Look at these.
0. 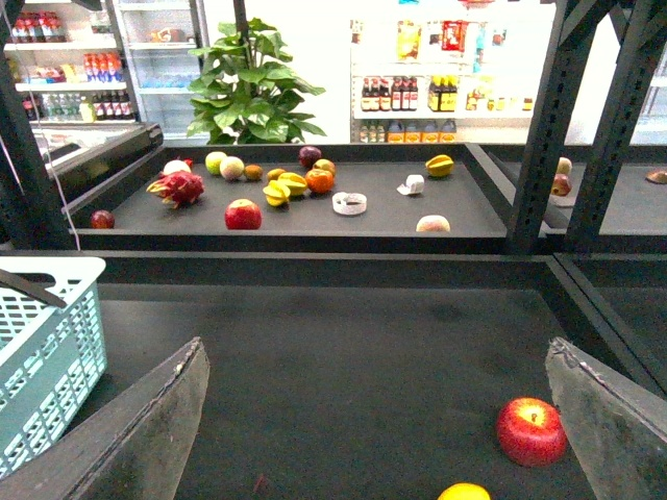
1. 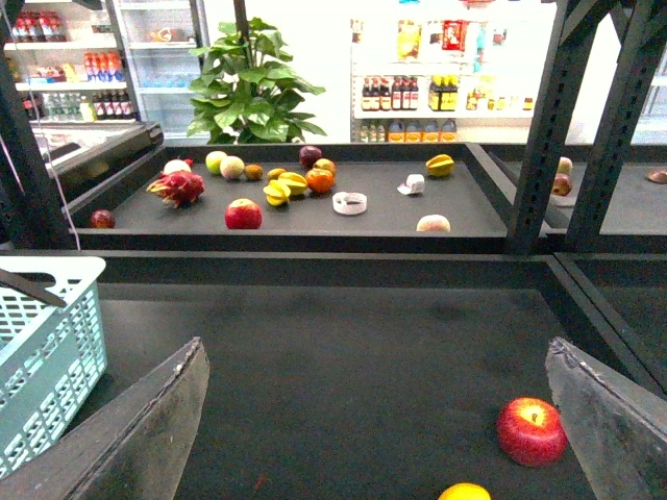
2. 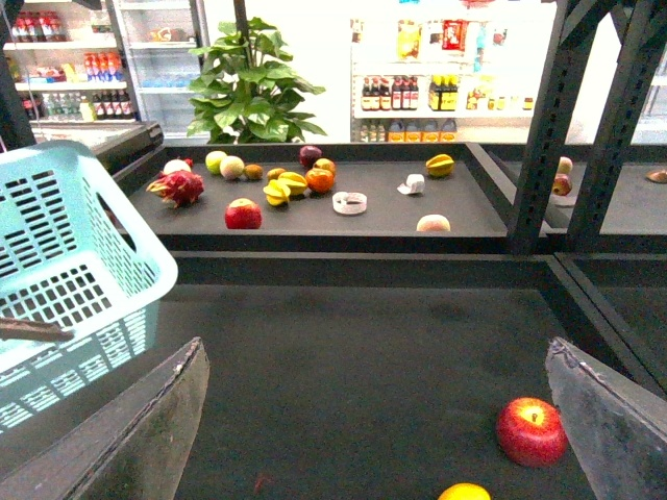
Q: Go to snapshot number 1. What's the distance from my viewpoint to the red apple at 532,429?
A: Roughly 494 mm
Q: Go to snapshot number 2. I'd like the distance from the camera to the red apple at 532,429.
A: Roughly 494 mm
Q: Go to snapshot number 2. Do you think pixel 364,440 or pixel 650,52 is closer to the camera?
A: Pixel 364,440
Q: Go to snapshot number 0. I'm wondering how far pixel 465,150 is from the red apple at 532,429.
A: Roughly 1188 mm
